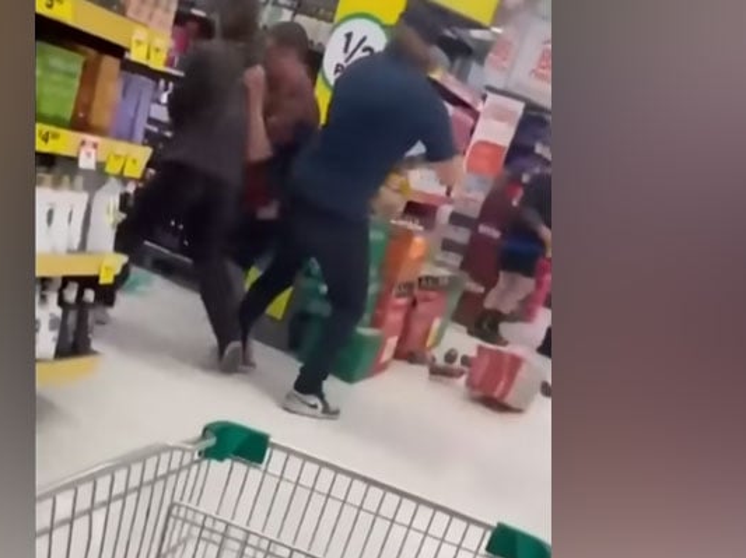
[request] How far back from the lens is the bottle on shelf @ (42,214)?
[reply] about 4.69 m
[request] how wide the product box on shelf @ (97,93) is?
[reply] about 0.10 m
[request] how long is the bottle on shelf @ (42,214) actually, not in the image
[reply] about 0.21 m
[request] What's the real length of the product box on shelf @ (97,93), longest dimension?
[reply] about 0.21 m
